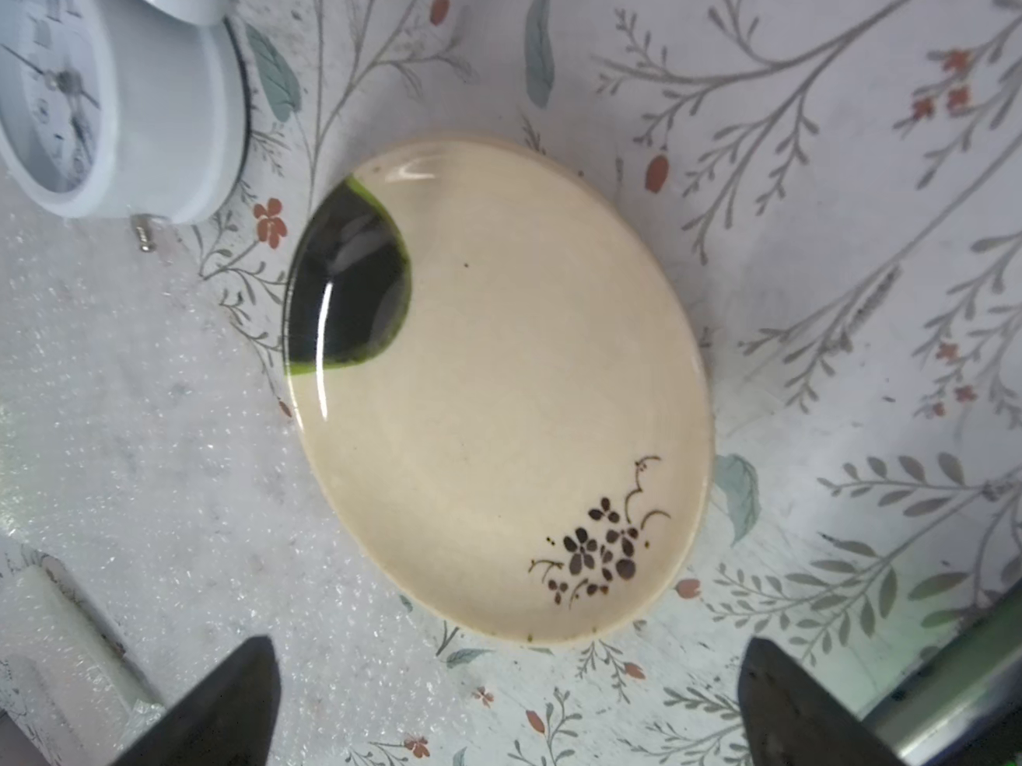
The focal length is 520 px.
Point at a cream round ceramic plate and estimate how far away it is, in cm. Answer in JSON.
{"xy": [497, 382], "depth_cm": 17.3}
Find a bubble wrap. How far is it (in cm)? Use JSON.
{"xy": [36, 359], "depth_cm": 33.6}
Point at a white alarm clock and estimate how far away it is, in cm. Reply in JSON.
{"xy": [103, 51], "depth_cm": 15.4}
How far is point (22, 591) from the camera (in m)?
0.45
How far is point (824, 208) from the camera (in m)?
0.12
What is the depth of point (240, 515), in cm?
28.4
